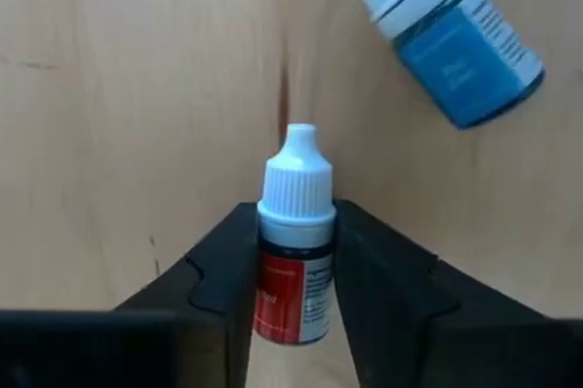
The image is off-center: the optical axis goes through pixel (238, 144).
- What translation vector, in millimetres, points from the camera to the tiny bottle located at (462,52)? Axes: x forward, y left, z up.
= (85, -43, 18)
